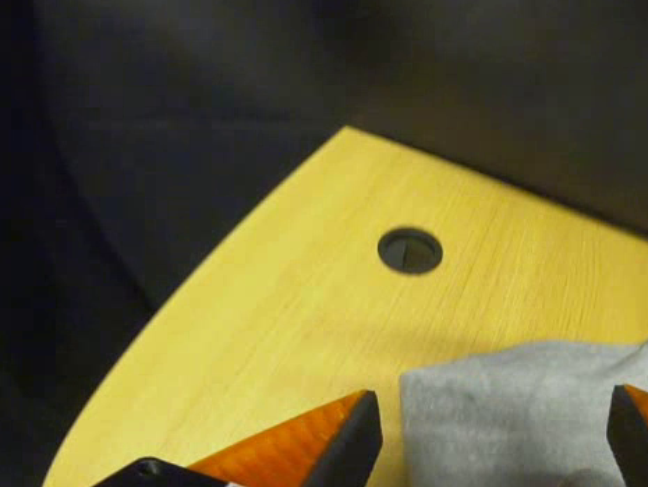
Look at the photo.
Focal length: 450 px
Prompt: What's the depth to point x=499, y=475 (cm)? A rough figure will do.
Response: 22

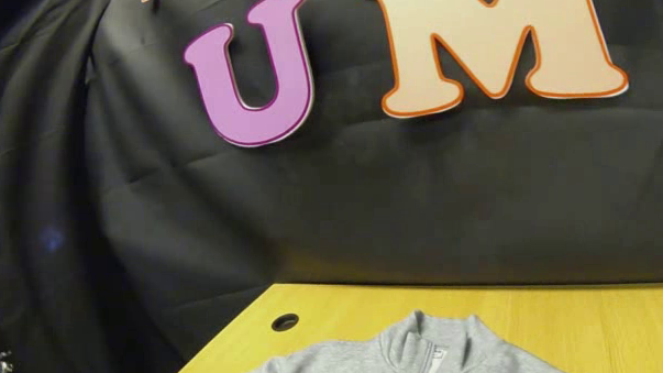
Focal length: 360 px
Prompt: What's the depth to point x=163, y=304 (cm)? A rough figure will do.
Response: 79

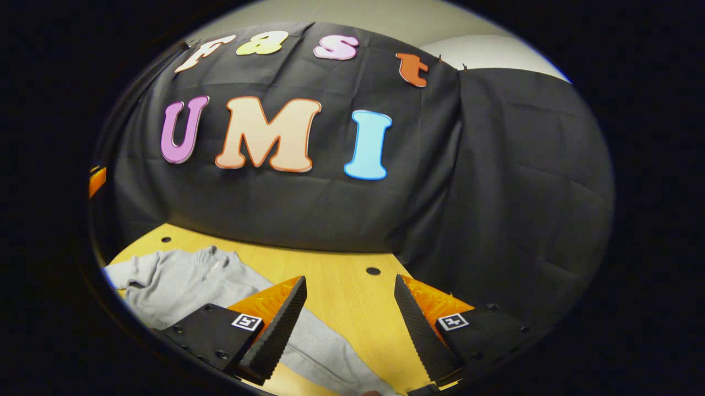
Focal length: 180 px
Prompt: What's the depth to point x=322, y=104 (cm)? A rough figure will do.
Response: 59

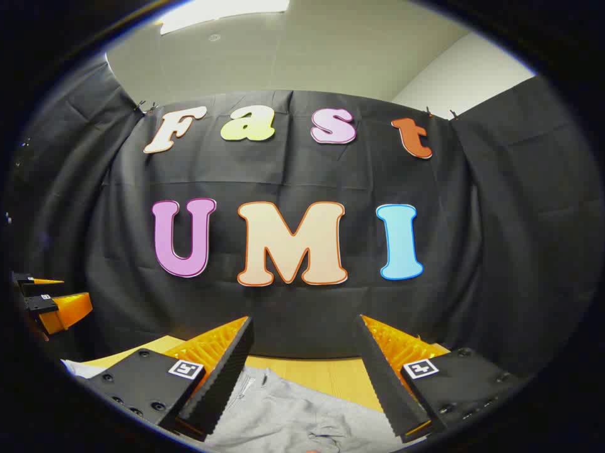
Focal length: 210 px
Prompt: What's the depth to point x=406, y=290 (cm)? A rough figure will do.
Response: 63

